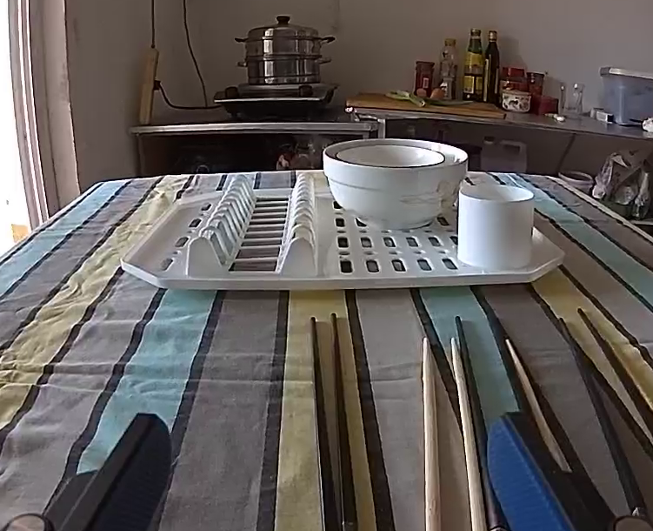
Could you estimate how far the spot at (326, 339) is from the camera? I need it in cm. 35.7
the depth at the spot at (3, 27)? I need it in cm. 110.8
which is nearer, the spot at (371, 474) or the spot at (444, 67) spot at (371, 474)
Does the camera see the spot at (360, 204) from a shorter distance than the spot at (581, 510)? Nope
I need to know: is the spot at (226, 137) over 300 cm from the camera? Nope
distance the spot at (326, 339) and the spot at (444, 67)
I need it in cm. 158.0
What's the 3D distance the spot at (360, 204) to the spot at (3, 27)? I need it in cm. 119.1
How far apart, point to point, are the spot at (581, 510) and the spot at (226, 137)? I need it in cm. 166.0
